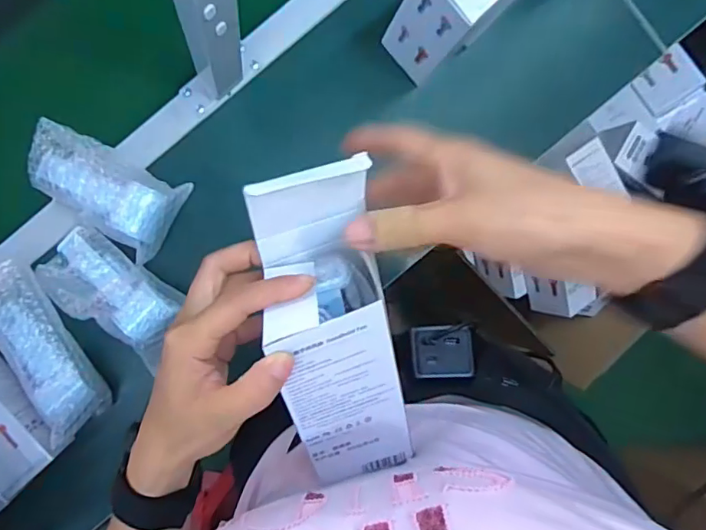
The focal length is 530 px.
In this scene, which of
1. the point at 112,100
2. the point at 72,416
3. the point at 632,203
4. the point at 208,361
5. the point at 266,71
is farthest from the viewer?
the point at 112,100

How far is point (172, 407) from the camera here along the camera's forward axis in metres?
0.30

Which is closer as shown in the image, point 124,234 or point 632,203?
point 632,203

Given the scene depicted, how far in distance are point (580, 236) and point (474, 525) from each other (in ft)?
0.48

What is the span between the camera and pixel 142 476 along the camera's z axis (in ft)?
1.02

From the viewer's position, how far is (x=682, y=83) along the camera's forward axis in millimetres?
872

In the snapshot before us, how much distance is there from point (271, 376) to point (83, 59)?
0.80m

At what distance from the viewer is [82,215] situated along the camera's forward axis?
1.872ft

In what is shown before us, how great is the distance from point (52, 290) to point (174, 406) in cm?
36.9

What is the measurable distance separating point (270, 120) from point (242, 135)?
1.59 inches

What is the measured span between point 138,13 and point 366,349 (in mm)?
879

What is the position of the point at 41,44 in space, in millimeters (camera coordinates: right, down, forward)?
(-469, -332, 765)

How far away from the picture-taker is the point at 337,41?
67.3cm

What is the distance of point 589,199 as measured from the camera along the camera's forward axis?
10.99 inches

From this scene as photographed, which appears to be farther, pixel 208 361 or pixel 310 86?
pixel 310 86

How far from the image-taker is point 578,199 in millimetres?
280

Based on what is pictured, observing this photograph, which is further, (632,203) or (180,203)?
(180,203)

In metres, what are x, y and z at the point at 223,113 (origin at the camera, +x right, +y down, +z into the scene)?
(-0.161, -0.185, 0.652)

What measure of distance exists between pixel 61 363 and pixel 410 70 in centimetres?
52.3

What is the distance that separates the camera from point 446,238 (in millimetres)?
281

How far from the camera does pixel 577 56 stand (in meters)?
0.74

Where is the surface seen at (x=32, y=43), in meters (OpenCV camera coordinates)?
(-0.473, -0.327, 0.748)

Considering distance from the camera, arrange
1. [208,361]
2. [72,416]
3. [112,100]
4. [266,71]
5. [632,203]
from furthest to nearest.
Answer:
[112,100]
[266,71]
[72,416]
[208,361]
[632,203]
